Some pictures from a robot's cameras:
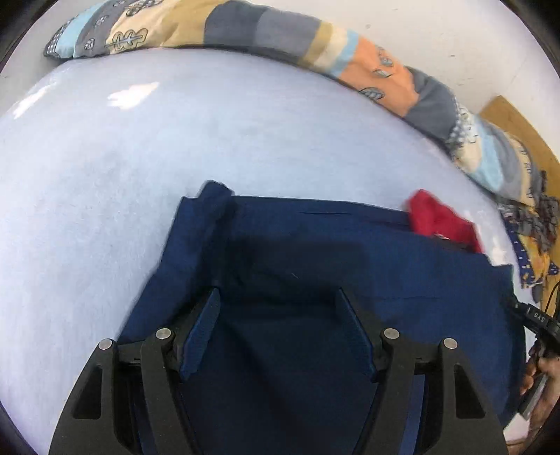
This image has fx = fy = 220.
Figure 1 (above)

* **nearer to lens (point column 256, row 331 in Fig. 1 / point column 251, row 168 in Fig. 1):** point column 256, row 331 in Fig. 1
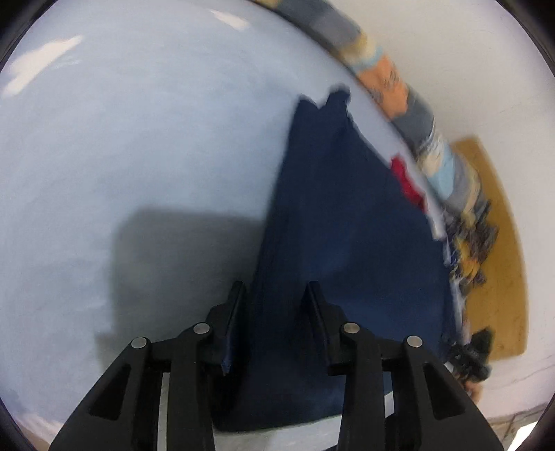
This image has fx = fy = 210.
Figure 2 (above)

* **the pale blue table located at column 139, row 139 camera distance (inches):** 4.3
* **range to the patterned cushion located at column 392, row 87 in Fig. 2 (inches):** 17.5
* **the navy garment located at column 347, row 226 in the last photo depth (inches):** 7.3
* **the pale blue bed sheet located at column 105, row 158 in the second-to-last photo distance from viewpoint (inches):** 5.6
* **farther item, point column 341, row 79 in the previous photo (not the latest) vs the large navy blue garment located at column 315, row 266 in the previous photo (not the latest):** point column 341, row 79 in the previous photo (not the latest)
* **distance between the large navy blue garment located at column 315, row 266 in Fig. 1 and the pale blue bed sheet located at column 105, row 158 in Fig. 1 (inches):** 8.1
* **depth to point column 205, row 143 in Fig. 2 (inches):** 5.5
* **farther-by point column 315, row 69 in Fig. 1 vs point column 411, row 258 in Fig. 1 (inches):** 7.9
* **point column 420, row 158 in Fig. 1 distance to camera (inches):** 12.8
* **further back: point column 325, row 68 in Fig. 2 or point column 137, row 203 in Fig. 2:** point column 325, row 68 in Fig. 2
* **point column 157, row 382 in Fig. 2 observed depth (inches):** 2.2
